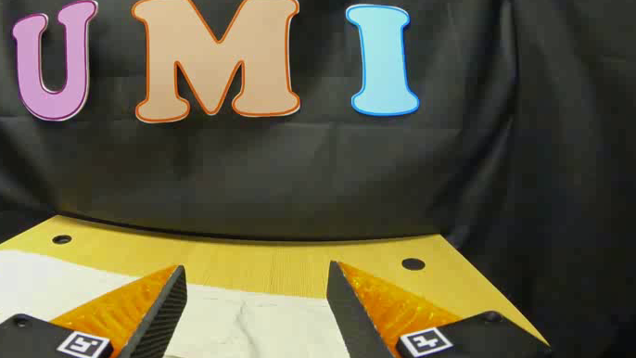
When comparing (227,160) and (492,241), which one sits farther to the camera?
(492,241)

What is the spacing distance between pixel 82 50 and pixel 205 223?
21.55 inches

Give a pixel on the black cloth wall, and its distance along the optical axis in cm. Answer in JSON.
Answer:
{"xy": [236, 173], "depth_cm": 63.3}

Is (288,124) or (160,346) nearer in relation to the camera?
(160,346)

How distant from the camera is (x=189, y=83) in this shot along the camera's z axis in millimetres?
542

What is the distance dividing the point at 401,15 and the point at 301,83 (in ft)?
1.051

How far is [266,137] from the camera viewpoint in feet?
2.029

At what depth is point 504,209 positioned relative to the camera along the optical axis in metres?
0.745

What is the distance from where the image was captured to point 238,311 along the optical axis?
1.420 feet

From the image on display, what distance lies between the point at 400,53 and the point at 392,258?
0.516 metres

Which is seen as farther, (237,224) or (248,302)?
(237,224)

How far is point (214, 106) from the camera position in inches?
22.45

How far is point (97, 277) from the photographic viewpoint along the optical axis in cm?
44.2

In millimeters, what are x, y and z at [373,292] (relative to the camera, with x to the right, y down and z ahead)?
(27, 57, 124)

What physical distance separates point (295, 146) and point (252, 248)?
27.8 centimetres

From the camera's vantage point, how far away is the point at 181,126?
1.889 feet

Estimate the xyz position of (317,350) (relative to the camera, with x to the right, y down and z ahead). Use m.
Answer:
(0.014, 0.274, 0.359)

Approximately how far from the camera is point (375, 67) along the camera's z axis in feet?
2.022
